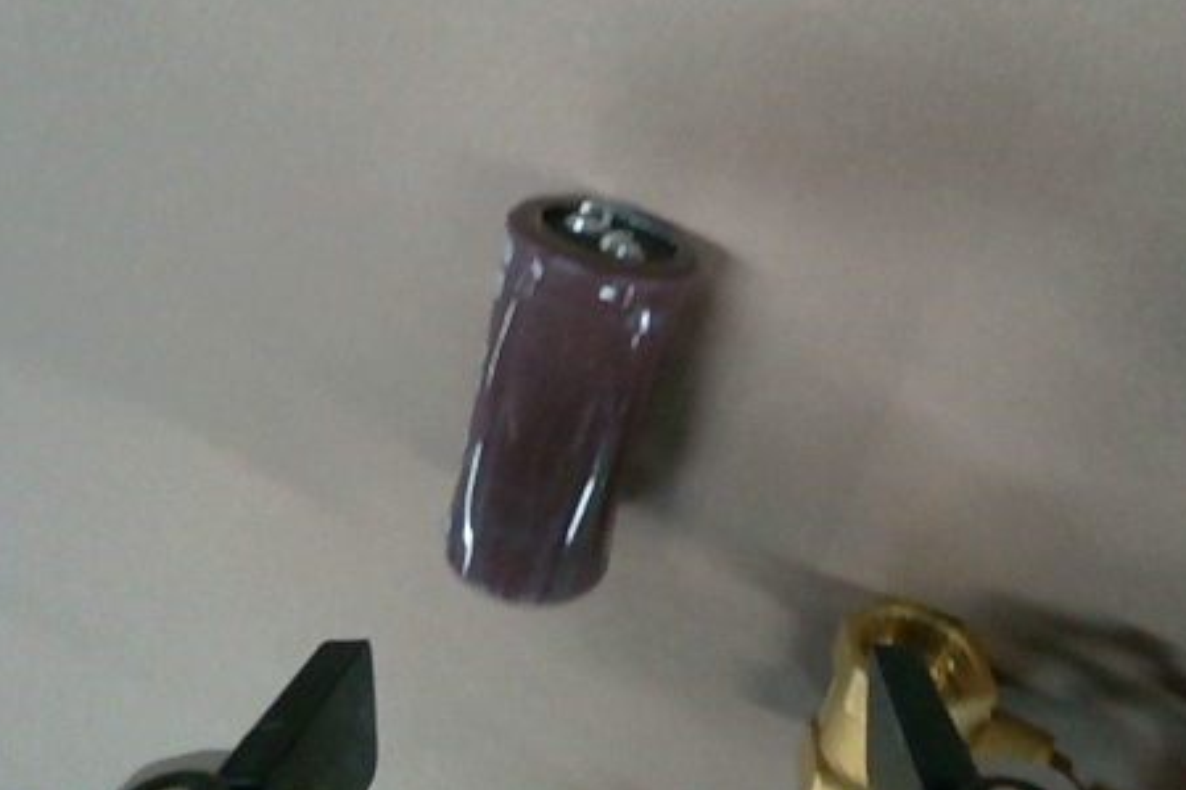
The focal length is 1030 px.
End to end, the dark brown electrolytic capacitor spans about 6.6 cm.
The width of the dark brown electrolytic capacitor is 2.5 cm.
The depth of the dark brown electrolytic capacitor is 14.6 cm.
